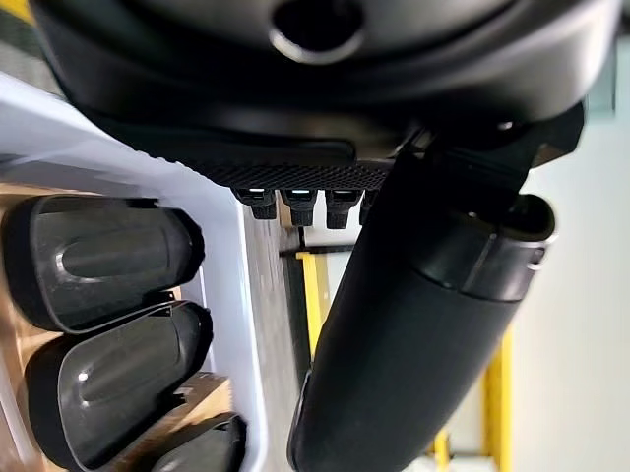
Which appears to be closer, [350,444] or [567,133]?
[567,133]

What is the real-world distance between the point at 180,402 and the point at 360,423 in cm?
45.3

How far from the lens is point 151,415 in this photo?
1.295ft

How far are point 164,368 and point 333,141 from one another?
18.66 inches

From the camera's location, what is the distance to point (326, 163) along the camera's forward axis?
0.240 ft

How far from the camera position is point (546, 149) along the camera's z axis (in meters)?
0.06

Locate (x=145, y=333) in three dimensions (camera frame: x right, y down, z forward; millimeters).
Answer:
(-251, 115, 402)

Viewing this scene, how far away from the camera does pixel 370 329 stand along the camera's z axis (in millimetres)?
82

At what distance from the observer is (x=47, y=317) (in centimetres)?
29.9

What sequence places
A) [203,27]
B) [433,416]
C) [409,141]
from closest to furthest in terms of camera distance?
1. [203,27]
2. [409,141]
3. [433,416]

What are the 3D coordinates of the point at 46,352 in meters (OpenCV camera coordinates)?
(-0.296, 0.108, 0.306)

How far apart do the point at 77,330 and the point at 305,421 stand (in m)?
0.34

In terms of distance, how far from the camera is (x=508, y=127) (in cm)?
6.1

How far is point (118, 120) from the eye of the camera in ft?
0.20

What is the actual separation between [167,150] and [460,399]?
10.4cm

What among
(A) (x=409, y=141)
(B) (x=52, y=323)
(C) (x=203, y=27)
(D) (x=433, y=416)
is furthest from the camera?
(B) (x=52, y=323)

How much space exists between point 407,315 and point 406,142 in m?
0.04

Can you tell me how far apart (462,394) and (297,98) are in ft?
0.30

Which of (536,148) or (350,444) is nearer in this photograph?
(536,148)

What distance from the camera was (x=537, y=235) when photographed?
0.07 m

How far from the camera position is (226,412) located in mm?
497

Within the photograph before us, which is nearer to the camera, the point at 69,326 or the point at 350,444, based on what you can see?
the point at 350,444

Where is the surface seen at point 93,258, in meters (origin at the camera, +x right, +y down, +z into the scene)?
(-0.275, 0.011, 0.343)
